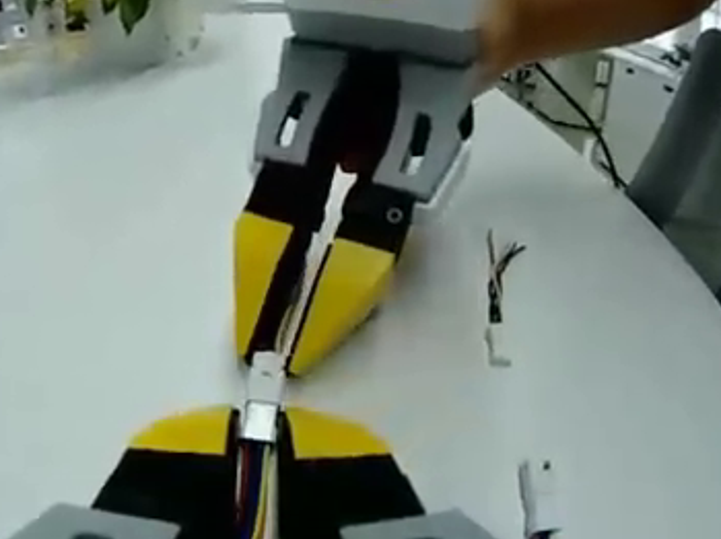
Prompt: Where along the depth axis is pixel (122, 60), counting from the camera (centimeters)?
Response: Pixel (122, 60) sits about 50.4 cm away.

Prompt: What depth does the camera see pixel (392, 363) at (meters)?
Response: Close to 0.159 m.

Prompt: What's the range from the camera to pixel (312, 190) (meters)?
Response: The depth is 0.154 m.

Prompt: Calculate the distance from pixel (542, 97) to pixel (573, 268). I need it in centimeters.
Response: They're about 371.1 cm apart.

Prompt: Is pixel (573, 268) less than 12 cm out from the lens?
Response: No

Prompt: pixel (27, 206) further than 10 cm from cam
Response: Yes

